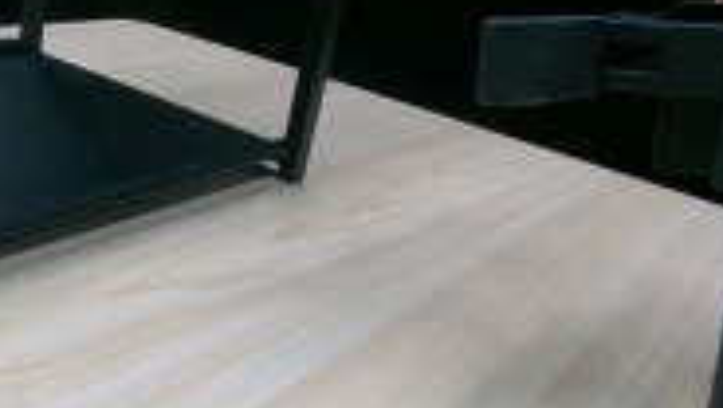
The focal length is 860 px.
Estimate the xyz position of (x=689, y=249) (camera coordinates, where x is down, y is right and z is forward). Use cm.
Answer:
(2.2, 15.1, 42.8)

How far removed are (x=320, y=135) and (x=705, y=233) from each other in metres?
0.201

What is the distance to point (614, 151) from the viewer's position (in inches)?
42.66

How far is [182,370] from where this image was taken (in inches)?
9.61

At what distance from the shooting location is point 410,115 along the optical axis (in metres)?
0.555

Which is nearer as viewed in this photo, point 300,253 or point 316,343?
point 316,343

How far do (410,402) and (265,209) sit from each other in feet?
0.454

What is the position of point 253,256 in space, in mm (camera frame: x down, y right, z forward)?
(20, -42, 324)

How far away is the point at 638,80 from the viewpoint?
0.929 ft

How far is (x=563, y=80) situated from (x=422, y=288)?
0.092 m

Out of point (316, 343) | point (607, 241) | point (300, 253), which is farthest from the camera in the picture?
point (607, 241)

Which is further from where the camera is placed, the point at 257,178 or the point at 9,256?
the point at 257,178

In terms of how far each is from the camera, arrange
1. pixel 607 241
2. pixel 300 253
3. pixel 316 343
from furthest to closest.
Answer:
pixel 607 241 > pixel 300 253 > pixel 316 343

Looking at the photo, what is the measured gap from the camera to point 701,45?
275 mm

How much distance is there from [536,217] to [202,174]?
0.165 metres

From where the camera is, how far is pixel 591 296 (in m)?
0.351

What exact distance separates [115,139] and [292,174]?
0.273 feet

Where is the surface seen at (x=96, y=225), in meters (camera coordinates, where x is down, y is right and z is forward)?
(0.008, -0.101, 0.314)

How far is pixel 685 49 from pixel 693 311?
0.415ft

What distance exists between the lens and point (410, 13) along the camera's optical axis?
1.194 metres

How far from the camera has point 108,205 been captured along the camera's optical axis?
31.7 cm

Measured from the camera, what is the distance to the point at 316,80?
392mm
